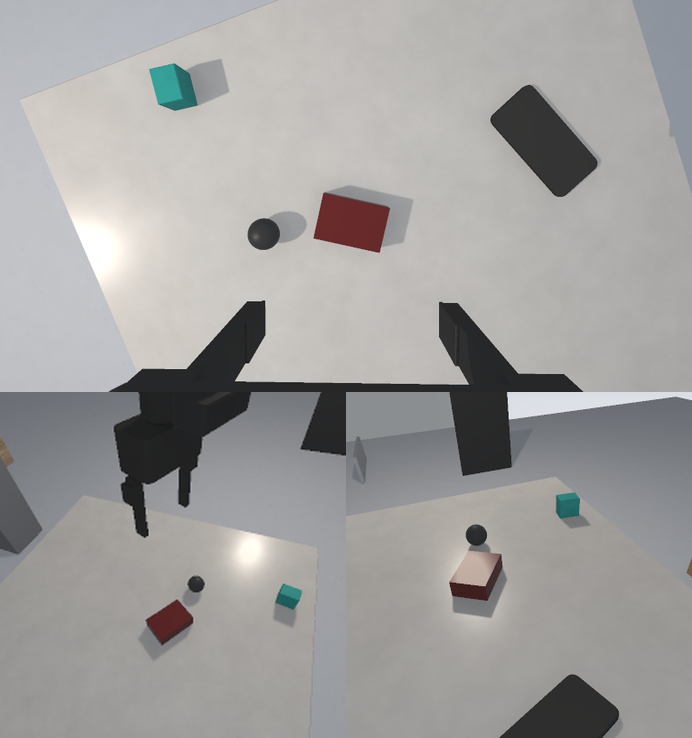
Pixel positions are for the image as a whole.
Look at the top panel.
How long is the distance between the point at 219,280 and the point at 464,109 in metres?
0.422

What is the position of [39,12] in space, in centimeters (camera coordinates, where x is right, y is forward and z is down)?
(-114.3, 124.6, -68.3)

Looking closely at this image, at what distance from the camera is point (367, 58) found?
1.511ft

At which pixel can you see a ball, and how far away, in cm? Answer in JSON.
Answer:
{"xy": [264, 233], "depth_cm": 43.2}

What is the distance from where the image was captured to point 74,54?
1.256 metres

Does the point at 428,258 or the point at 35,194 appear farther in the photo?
the point at 35,194

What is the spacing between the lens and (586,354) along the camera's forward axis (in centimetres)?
48.9

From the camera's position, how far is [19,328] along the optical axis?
131.9 cm

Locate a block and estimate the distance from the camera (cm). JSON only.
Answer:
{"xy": [352, 222], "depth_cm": 44.3}

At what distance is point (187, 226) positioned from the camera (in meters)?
0.473

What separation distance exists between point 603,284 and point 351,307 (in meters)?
0.366

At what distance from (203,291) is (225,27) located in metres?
0.369

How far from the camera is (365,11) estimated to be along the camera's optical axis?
0.456 metres

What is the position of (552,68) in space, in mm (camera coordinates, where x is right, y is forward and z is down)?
(287, 463, -177)

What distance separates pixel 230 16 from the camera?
49.31 inches

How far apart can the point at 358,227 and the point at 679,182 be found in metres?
0.462

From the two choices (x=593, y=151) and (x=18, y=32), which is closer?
(x=593, y=151)

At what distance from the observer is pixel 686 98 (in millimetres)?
1286

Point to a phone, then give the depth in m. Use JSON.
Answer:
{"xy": [543, 141], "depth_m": 0.461}
